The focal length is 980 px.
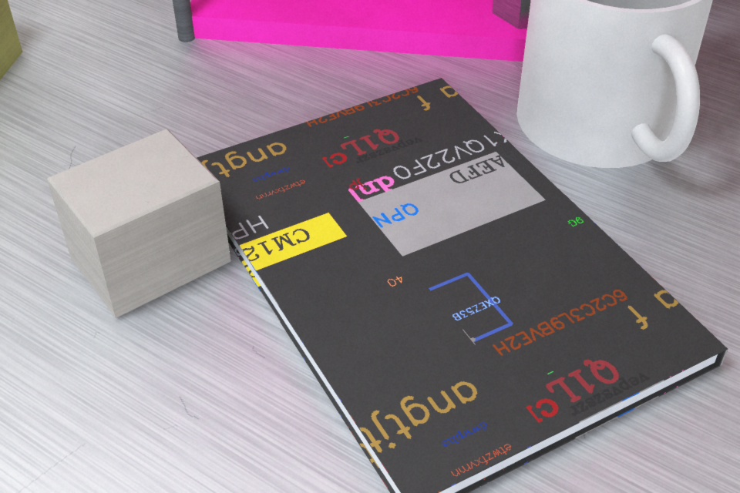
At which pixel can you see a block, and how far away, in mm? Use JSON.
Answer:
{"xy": [141, 220], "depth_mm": 402}

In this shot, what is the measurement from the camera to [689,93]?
0.43 meters

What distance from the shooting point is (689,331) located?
15.95 inches

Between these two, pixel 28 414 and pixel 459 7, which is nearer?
pixel 28 414

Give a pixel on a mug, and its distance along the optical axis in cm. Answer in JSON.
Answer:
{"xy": [612, 79], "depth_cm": 46.3}

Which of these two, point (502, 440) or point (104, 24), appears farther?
point (104, 24)

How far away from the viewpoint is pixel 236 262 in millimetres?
451

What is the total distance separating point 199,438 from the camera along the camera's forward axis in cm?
38.1

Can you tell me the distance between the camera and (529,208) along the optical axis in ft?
1.51

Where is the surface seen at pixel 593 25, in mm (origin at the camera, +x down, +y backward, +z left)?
(-101, -447, -102)

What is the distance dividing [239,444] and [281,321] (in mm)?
64

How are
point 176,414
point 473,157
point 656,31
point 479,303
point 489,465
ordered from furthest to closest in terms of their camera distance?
point 473,157 > point 656,31 > point 479,303 > point 176,414 > point 489,465

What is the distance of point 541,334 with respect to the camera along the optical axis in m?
0.40

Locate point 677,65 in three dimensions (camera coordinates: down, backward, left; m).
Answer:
(-0.080, -0.433, -0.136)

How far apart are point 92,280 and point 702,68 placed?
359mm

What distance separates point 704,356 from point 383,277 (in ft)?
0.45

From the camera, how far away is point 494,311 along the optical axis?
1.356 ft

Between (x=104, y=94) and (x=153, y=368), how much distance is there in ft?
0.67

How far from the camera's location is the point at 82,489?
1.197 feet
